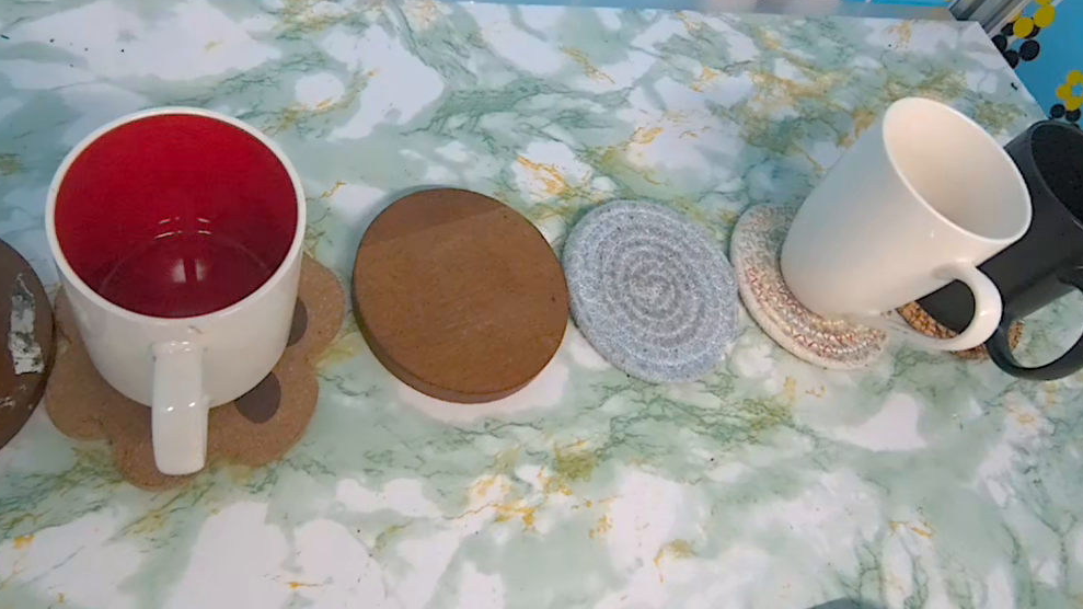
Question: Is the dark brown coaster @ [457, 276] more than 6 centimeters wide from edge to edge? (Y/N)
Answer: Y

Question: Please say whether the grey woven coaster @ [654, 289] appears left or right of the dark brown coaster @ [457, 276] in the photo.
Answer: right

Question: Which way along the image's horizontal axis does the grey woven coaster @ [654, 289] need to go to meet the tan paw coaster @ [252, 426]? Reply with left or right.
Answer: left

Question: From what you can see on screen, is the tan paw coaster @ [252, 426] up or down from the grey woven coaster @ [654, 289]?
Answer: down

